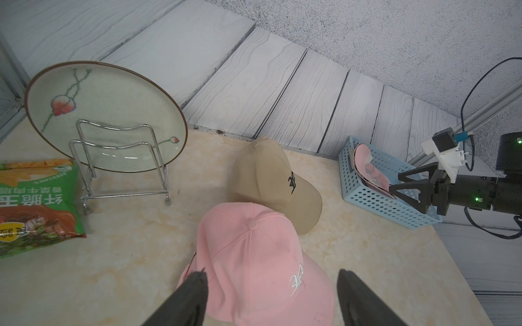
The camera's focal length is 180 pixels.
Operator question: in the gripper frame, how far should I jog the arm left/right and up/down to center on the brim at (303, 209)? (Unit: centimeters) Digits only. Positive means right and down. [9, 18]
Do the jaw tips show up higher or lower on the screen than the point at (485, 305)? higher
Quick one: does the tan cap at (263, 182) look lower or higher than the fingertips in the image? higher
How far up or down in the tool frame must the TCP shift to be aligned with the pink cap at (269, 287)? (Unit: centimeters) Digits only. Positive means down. 14
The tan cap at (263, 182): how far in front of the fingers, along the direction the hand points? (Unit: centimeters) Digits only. 24
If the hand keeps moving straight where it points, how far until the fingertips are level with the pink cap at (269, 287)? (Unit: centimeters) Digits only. 9
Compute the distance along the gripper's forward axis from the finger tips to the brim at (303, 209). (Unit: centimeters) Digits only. 28
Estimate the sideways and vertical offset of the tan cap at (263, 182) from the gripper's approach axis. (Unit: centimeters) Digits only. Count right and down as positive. [-1, 8]
